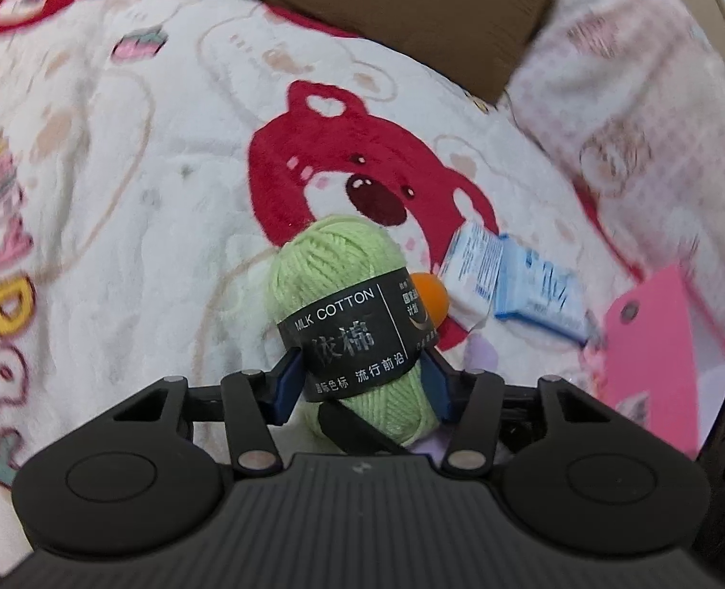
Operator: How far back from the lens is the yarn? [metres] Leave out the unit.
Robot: 0.145
